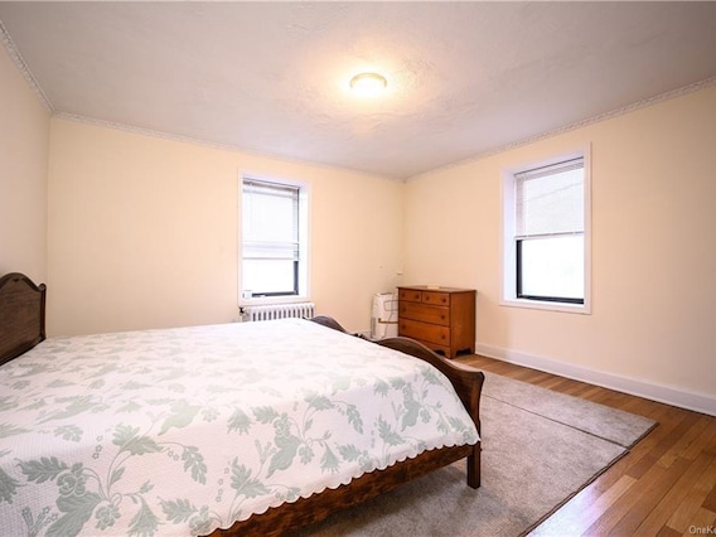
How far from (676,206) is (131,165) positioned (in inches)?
188

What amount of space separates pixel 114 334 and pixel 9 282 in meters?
0.66

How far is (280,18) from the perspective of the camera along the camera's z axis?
1817 millimetres

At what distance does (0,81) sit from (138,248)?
1600mm

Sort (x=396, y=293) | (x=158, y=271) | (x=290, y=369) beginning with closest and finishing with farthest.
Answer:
(x=290, y=369) → (x=158, y=271) → (x=396, y=293)

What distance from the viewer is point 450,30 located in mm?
1934

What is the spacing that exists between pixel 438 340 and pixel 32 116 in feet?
14.2

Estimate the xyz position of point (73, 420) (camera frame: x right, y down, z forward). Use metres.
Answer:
(-0.94, 0.50, 1.07)

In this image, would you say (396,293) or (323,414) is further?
(396,293)

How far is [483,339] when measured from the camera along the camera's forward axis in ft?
13.6

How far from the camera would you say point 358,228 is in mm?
4740

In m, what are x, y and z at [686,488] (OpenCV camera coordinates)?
(1.65, 1.10, 1.73)

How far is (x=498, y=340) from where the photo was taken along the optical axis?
13.1ft

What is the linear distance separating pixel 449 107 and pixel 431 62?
2.32ft

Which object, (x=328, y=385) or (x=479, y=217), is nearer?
(x=328, y=385)

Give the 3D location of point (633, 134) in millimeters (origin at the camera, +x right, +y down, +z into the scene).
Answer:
(2346, -1149, 2918)

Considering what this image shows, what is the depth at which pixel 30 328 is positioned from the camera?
214 centimetres

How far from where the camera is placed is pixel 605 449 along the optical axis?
2.07 m

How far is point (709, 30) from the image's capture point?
78.3 inches

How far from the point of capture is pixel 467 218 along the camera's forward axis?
4.29 m

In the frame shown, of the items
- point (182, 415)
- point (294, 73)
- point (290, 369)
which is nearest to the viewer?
point (182, 415)

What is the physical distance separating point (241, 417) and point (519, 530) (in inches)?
50.3

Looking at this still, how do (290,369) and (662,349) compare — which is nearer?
(290,369)
